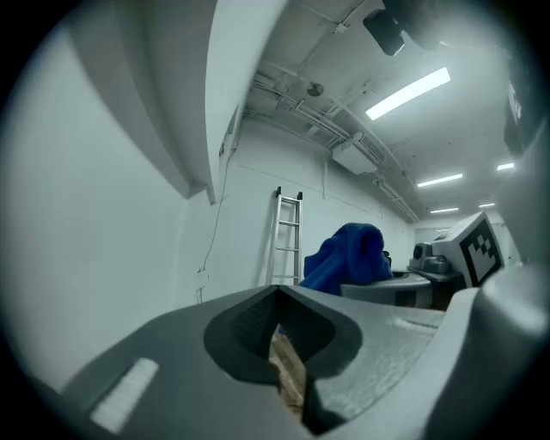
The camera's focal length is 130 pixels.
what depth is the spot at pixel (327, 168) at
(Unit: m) It's roughly 2.45m from the lens.
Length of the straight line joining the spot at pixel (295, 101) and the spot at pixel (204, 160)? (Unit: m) I get 1.75m.
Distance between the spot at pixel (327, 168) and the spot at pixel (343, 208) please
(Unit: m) Roughly 0.89m in a straight line.
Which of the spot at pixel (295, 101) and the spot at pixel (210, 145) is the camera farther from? The spot at pixel (295, 101) lies farther out.
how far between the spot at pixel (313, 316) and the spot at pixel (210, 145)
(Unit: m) Looks like 0.69m.
